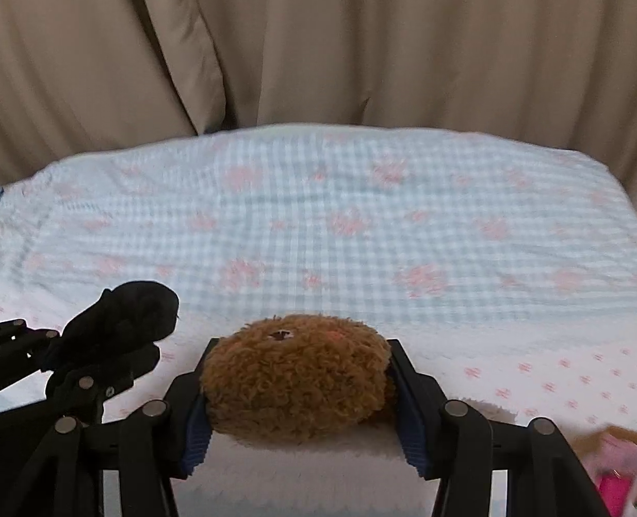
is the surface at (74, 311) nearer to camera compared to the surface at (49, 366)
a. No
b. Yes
a. No
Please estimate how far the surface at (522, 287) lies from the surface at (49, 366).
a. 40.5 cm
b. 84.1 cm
a. 40.5 cm
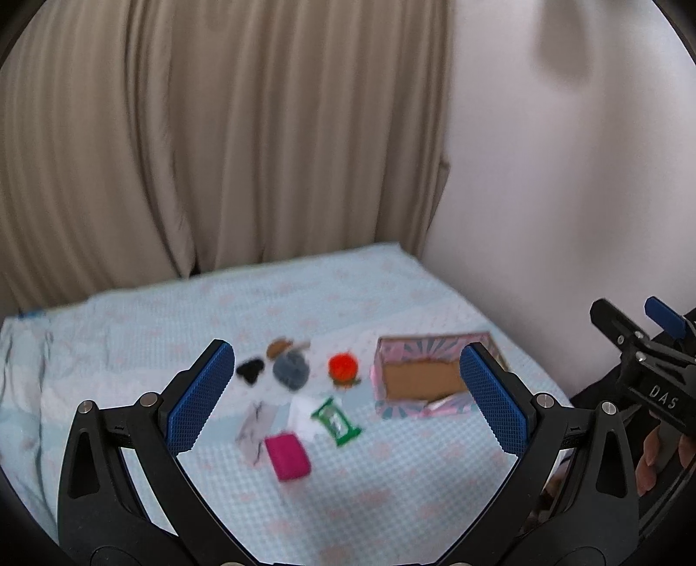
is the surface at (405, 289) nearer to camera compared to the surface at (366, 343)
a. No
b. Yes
a. No
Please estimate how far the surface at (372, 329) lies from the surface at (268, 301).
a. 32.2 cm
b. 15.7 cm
a. 32.2 cm
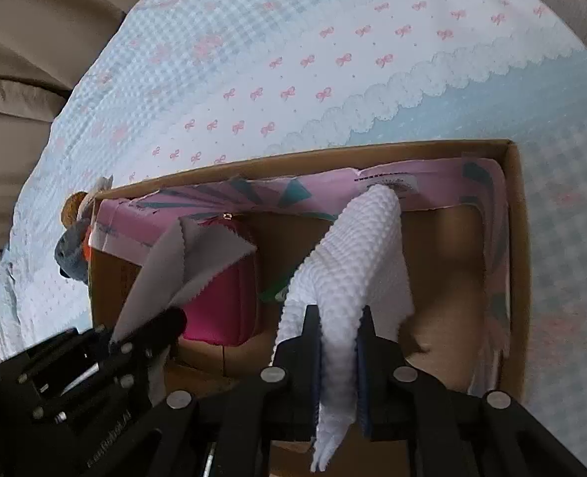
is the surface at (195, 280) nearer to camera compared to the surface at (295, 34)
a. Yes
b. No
a. Yes
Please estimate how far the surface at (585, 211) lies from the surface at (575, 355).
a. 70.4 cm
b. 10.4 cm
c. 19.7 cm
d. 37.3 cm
b. 10.4 cm
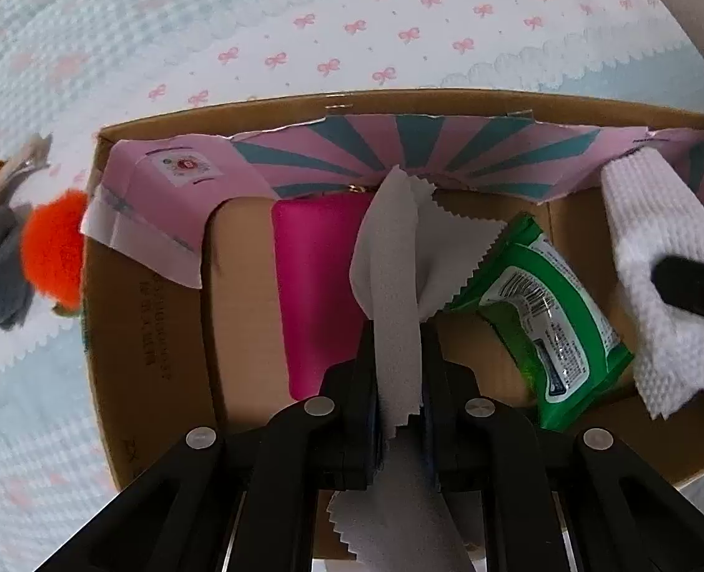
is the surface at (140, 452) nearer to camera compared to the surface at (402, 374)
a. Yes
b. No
b. No
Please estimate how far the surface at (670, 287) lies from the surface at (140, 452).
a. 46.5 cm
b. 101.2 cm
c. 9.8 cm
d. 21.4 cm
d. 21.4 cm
